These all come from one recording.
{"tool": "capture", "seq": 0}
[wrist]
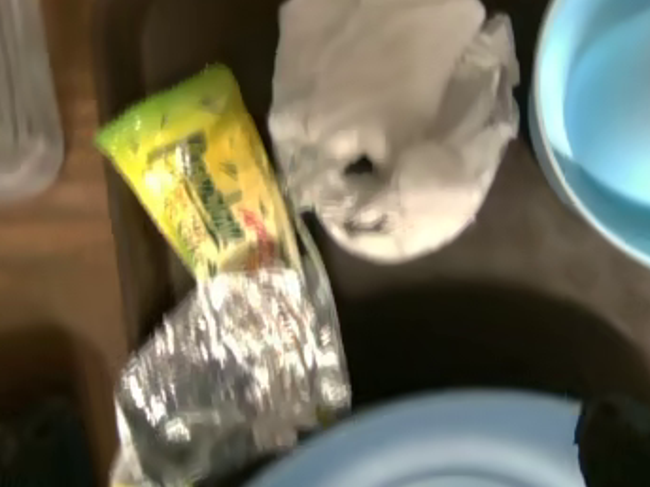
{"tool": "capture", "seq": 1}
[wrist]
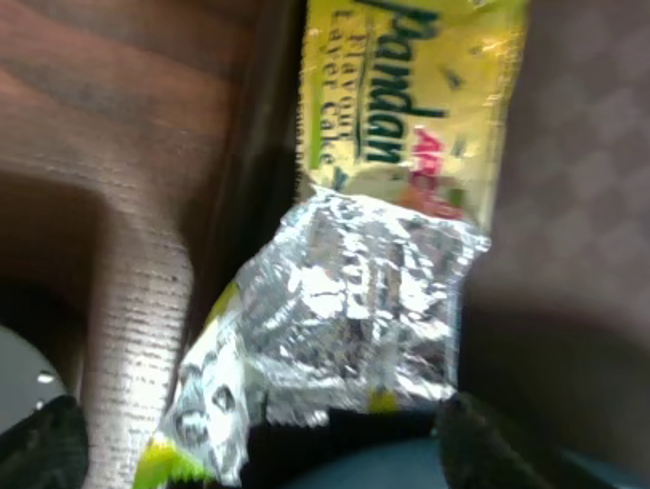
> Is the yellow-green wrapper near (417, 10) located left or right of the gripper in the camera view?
right
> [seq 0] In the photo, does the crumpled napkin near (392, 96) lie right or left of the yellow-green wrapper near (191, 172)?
right
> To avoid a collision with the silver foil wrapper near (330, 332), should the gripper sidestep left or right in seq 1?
left
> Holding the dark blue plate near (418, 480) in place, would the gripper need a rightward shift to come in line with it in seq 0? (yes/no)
Yes.
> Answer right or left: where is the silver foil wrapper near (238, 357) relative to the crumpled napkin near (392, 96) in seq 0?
left
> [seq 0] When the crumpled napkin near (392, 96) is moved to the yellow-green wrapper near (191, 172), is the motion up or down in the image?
down
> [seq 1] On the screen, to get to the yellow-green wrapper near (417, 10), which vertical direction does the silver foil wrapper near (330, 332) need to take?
up
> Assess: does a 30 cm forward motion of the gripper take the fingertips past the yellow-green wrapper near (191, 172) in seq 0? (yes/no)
Yes.
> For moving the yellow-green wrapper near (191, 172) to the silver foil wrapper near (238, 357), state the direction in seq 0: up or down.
down
